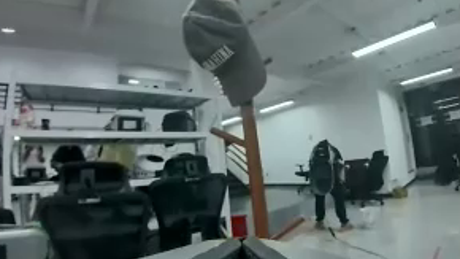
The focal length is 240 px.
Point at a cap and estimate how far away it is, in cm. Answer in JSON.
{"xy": [218, 38], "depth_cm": 47.2}
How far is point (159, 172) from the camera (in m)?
2.147
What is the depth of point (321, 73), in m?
4.387
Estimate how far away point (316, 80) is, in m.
4.648
